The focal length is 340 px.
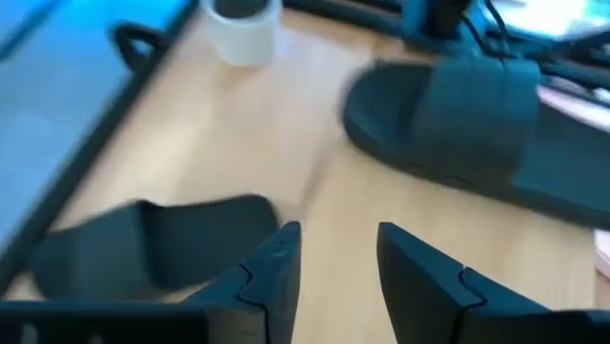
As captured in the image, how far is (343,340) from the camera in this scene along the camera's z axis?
0.205m

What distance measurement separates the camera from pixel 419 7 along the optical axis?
20.19 inches

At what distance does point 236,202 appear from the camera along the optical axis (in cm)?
37.1

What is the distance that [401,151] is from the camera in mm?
253

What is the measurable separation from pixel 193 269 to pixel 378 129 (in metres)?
0.222

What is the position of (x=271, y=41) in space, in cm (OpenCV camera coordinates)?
(-4.6, -17.7, 47.4)

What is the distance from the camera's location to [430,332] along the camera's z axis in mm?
67

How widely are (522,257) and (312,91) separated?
32.7cm

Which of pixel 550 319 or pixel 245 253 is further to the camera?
pixel 245 253

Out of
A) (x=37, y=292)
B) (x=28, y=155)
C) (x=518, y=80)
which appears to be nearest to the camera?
(x=518, y=80)

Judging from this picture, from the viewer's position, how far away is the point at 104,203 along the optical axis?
381 mm

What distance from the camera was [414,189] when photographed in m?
0.260

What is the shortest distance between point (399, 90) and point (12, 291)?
16.02 inches

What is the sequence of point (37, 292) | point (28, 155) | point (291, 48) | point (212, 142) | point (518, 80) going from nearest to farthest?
point (518, 80) < point (37, 292) < point (212, 142) < point (291, 48) < point (28, 155)

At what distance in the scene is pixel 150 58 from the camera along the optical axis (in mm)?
470

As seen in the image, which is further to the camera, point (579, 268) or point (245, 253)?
point (245, 253)

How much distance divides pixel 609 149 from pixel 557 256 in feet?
0.278

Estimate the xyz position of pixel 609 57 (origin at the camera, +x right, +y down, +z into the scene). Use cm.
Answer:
(44.4, -16.6, 49.5)

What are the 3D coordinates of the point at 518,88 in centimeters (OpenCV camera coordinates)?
(14.3, -5.6, 22.8)

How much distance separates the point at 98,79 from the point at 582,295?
1.887m

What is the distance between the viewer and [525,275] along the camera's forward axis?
23.0 cm

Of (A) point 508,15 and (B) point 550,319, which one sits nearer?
(B) point 550,319

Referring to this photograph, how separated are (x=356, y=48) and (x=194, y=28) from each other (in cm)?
24.5
